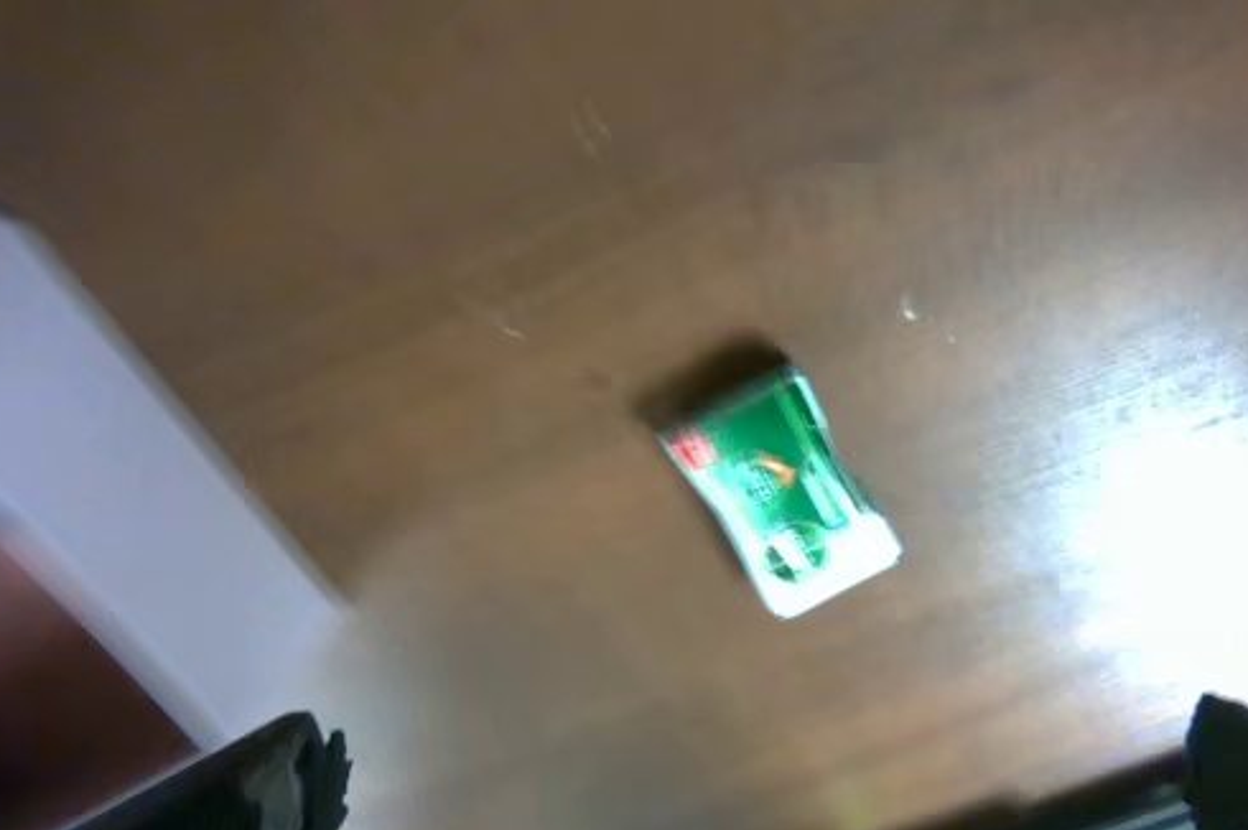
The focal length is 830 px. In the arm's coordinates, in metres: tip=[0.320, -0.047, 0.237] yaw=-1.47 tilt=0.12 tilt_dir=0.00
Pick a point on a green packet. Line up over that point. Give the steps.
Green packet: at (752, 449)
Where the gripper would land: (722, 362)
Offset right in the image ≈ 0.010 m
Offset up in the image ≈ -0.026 m
Image right, in the arm's axes = (cos(yaw), sin(yaw)) = (cos(-1.47), sin(-1.47)) = (0.101, -0.995)
Image up, in the arm's axes = (-sin(yaw), cos(yaw)) = (0.995, 0.101)
Move = offset right × image right + offset up × image up = 0.010 × (0.101, -0.995) + (-0.026) × (0.995, 0.101) = (-0.025, -0.013) m
New position = tip + move = (0.320, -0.047) + (-0.025, -0.013) = (0.295, -0.060) m
Distance to move = √((-0.025)² + (-0.013)²) = 0.028 m
Lined up before moving (within 0.02 m)? 0.028 ≥ 0.02, so no
